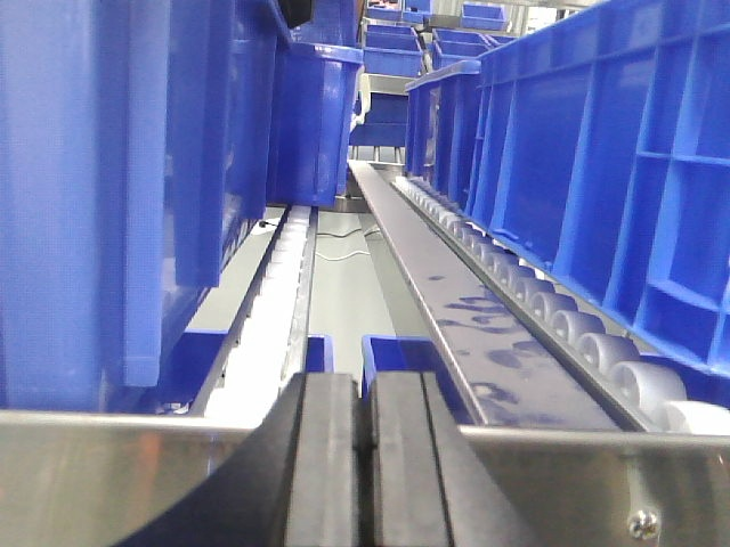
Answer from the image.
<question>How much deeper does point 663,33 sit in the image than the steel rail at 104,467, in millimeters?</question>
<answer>93 millimeters</answer>
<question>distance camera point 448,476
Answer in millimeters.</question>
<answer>78 millimeters</answer>
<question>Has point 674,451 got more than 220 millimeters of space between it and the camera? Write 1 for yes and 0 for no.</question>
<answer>0</answer>
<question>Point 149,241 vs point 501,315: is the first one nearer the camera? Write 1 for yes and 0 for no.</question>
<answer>1</answer>
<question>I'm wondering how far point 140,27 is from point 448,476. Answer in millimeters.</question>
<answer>156 millimeters</answer>
